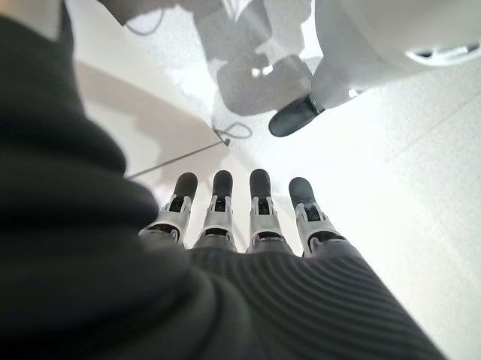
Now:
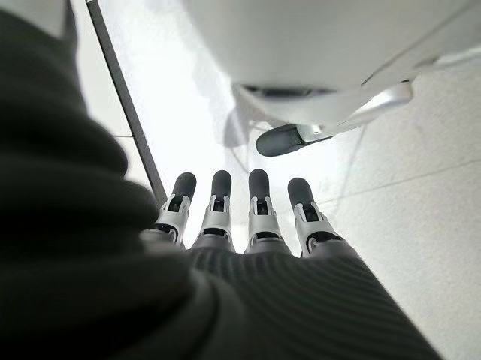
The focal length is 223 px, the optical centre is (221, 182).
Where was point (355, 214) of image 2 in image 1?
[465, 127]
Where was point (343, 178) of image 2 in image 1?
[440, 97]
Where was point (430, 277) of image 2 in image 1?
out of view
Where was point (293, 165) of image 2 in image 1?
[381, 105]
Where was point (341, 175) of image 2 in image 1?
[437, 94]
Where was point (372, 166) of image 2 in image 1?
[464, 72]
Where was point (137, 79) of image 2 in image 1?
[184, 90]
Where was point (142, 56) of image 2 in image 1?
[181, 67]
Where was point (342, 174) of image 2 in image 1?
[437, 93]
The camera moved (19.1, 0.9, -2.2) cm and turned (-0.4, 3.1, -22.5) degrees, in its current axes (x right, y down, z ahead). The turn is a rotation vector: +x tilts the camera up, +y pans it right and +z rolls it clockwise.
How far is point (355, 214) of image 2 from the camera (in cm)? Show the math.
Same point in image 1: (465, 127)
Lens distortion: too large to triangulate
Depth by eye ≈ 50.9 cm
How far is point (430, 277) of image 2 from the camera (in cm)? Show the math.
Same point in image 1: out of view, so can't triangulate
Depth by eye ≈ 48.3 cm
